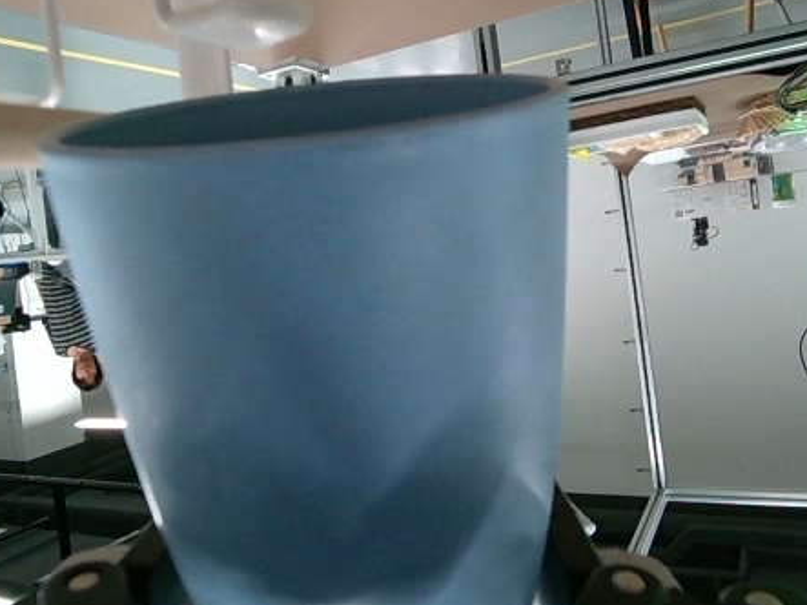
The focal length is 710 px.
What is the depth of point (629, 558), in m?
0.12
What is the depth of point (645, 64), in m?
1.19
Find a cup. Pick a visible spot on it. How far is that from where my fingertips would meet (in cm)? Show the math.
Where the fingertips would meet: at (376, 499), depth ≈ 16.4 cm
Cup: at (319, 270), depth ≈ 7.9 cm
Ahead = object depth - fingertip depth = 7.9 - 16.4 = -8.5 cm
Right of the fingertips ≈ -0.1 cm
Down from the fingertips ≈ -5.8 cm
Total distance = sqrt(ahead^2 + right^2 + down^2) = sqrt((-8.5)^2 + (-0.1)^2 + (-5.8)^2) = 10.3 cm
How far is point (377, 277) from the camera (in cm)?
8.0
